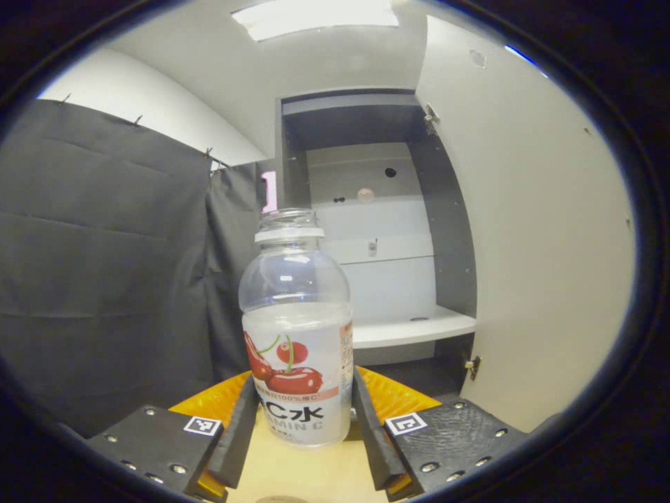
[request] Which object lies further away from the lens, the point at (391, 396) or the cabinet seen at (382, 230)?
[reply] the cabinet seen at (382, 230)
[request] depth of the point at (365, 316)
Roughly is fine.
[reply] 569 mm
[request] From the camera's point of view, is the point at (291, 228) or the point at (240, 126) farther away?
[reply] the point at (240, 126)
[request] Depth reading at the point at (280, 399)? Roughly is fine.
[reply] 97 mm
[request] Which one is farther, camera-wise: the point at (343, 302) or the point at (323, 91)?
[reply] the point at (323, 91)
